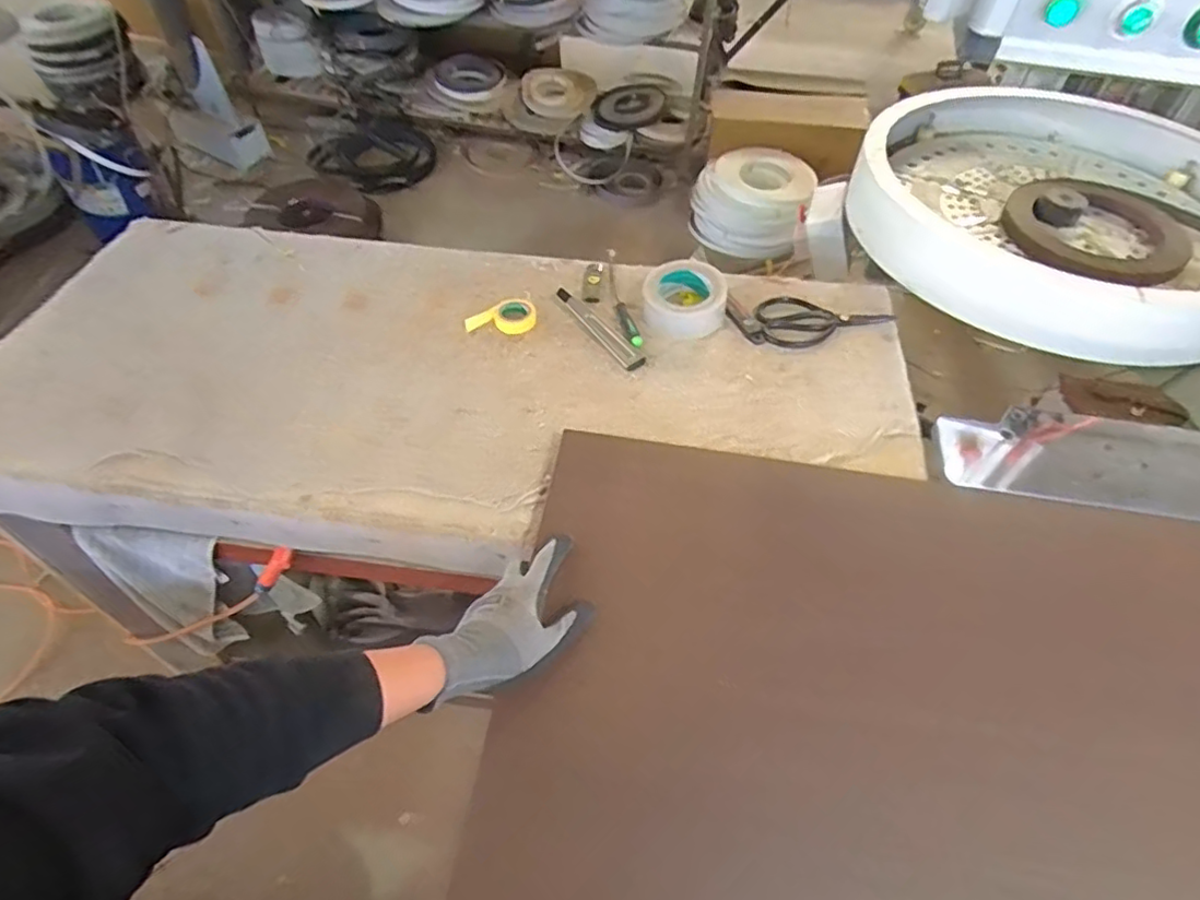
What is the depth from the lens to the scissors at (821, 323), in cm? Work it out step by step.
Opposite edges: (763, 301), (888, 322)
True size parallel to the image plane ~ 17.9 cm
Size in pixels = sqrt((888 - 763)**2 + (322 - 301)**2) = 127 px
Focal length ~ 660 px
Depth = focal length * true size / size in pixels = 660 * 17.9 / 127 = 93.0 cm
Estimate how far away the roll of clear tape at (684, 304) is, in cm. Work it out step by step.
Opposite edges: (642, 298), (727, 298)
True size parallel to the image plane ~ 12.0 cm
Size in pixels = 727 - 642 = 85 px
Depth = focal length * true size / size in pixels = 660 * 12.0 / 85 = 93.2 cm
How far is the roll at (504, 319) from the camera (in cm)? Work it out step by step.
Opposite edges: (463, 321), (536, 321)
True size parallel to the image plane ~ 10.4 cm
Size in pixels = 536 - 463 = 73 px
Depth = focal length * true size / size in pixels = 660 * 10.4 / 73 = 94.0 cm
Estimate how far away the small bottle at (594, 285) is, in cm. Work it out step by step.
Opposite edges: (594, 263), (591, 303)
True size parallel to the image plane ~ 6.1 cm
Size in pixels = sqrt((594 - 591)**2 + (303 - 263)**2) = 40 px
Depth = focal length * true size / size in pixels = 660 * 6.1 / 40 = 100.6 cm
